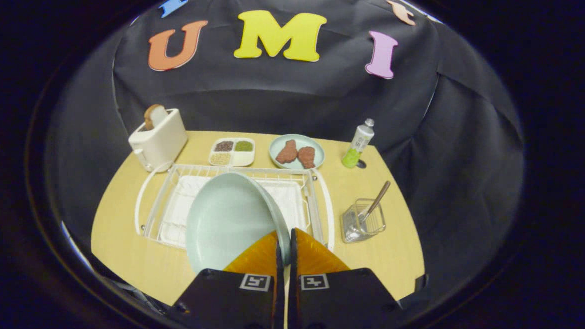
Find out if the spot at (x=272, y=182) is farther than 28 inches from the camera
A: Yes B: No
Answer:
B
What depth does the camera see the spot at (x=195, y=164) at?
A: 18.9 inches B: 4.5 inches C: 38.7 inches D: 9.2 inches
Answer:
A
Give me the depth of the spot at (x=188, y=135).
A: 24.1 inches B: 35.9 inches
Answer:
A
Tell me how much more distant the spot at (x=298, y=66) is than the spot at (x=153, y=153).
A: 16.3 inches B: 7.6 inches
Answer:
B
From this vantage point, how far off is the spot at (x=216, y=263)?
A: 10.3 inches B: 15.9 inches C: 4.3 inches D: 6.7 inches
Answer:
D
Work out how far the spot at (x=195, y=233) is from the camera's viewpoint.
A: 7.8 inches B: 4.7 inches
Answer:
A
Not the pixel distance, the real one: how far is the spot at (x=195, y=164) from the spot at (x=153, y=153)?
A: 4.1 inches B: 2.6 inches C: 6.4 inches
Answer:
C
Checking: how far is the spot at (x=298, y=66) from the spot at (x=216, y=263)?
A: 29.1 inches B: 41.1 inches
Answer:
A
